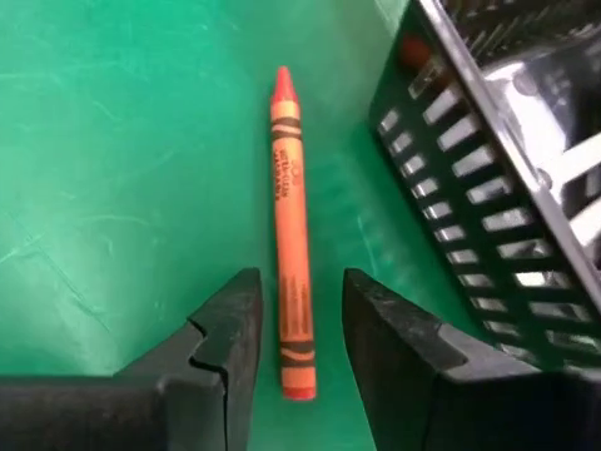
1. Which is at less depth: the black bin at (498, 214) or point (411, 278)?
black bin at (498, 214)
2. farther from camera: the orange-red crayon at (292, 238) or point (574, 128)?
point (574, 128)
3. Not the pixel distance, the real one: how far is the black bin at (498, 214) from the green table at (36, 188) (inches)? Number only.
4.3
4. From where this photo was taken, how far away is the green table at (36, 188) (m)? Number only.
0.098
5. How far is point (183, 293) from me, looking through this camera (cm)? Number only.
10.3
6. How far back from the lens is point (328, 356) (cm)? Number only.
11.0
